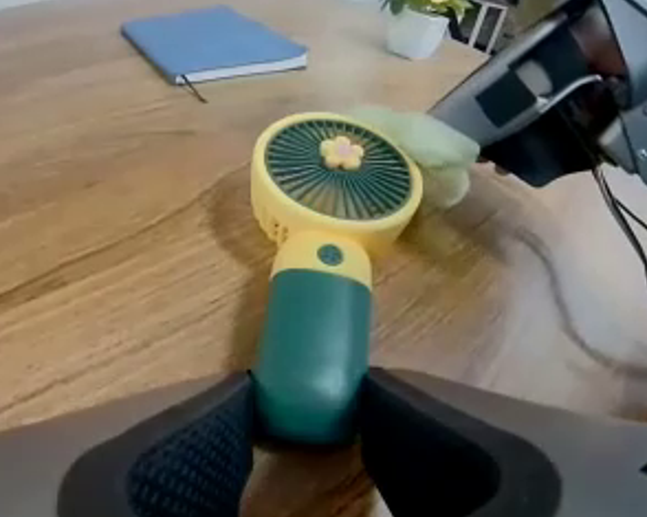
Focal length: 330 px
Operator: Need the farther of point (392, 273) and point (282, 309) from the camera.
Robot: point (392, 273)
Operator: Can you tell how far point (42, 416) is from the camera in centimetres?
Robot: 9.0
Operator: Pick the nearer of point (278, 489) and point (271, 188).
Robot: point (278, 489)
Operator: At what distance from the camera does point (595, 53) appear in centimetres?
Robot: 11.0
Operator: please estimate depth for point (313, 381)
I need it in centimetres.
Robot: 9.9
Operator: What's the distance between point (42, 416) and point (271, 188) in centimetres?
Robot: 11.7
